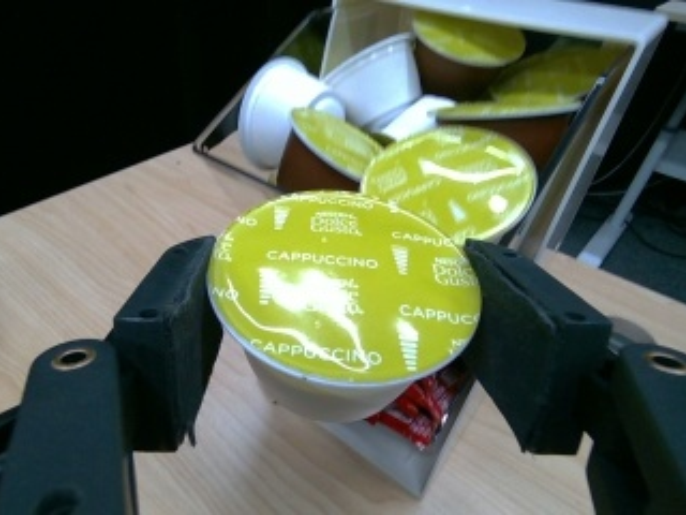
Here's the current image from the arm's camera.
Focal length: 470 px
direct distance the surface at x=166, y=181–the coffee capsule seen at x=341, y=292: 20.5in
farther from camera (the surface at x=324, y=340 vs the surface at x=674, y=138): The surface at x=674, y=138
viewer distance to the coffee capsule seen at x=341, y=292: 3.0in
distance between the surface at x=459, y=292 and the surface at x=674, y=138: 71.4in
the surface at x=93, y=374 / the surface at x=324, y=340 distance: 1.3in
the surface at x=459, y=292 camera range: 3.2in
